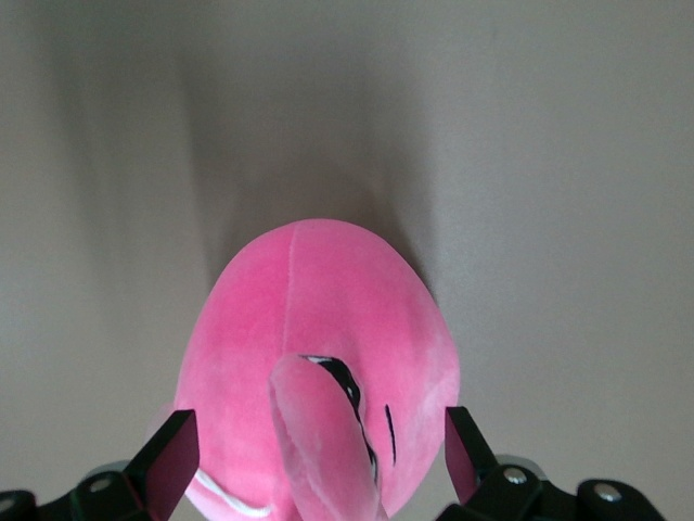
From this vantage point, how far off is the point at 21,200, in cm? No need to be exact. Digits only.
31
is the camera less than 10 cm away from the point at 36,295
No.
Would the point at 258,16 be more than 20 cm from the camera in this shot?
Yes.
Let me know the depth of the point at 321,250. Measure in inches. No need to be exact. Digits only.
8
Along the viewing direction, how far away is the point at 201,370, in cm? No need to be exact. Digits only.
19
